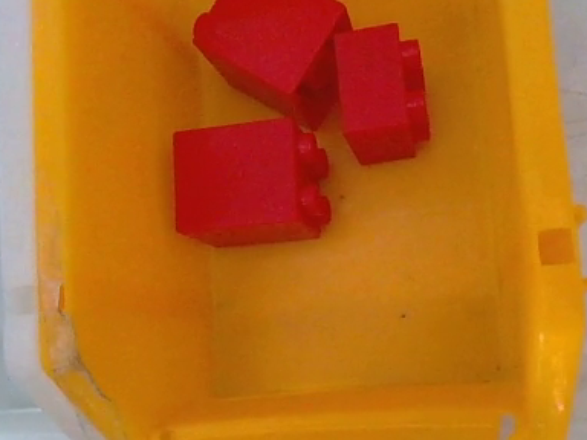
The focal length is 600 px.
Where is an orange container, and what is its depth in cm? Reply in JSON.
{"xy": [405, 342], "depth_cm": 19.9}
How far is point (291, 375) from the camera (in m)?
0.21
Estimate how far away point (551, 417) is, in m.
0.14
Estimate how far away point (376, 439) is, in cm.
16.1
